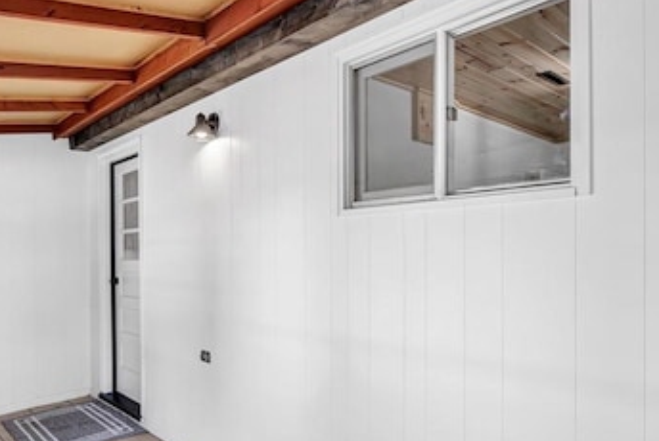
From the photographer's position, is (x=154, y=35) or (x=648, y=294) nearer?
(x=648, y=294)

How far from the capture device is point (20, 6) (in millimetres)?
2207

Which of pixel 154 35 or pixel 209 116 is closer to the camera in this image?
pixel 154 35

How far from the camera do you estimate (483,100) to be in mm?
2092

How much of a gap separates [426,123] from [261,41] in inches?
37.6

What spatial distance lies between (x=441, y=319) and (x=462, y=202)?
1.52ft

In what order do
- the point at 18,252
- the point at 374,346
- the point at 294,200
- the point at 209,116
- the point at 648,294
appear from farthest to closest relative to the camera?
1. the point at 18,252
2. the point at 209,116
3. the point at 294,200
4. the point at 374,346
5. the point at 648,294

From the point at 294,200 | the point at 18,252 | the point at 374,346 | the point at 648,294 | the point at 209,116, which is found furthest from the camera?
the point at 18,252

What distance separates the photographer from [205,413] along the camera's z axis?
11.2ft

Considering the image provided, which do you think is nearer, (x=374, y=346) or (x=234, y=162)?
(x=374, y=346)

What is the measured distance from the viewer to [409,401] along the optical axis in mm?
2189

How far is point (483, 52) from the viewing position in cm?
212

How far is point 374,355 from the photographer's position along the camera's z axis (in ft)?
7.66

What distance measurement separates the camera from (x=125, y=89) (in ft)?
11.6

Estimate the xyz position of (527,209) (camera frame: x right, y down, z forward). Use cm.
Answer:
(67, -3, 181)

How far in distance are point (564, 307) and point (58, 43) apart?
2679 millimetres

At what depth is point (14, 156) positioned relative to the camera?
476 centimetres

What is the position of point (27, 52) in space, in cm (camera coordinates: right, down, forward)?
(-159, -87, 287)

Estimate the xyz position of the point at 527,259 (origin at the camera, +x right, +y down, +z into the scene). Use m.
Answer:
(0.67, 0.14, 1.80)

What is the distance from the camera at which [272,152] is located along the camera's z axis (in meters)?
2.92

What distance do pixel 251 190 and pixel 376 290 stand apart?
3.57 feet

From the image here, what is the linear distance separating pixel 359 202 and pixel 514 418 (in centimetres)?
115

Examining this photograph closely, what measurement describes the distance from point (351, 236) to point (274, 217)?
0.59m
